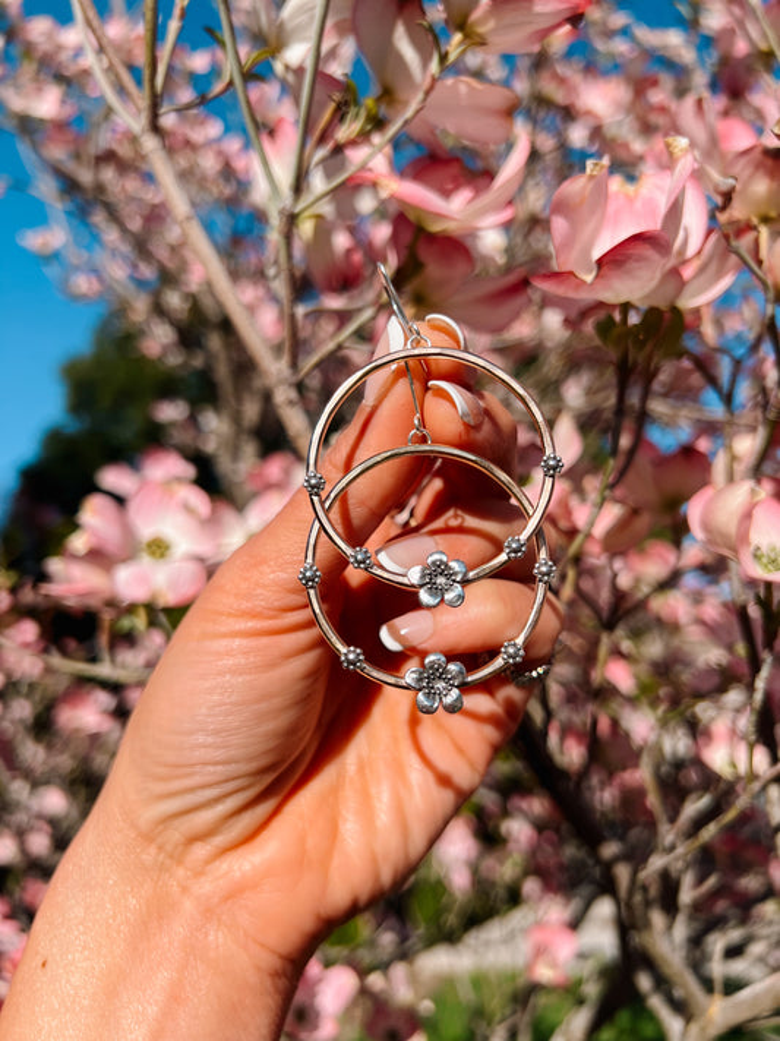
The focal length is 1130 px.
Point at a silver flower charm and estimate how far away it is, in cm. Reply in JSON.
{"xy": [436, 684], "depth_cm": 21.1}
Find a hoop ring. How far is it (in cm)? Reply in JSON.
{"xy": [452, 356], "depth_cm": 19.9}
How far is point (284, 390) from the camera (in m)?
0.24
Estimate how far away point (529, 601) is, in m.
0.23
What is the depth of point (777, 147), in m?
0.21
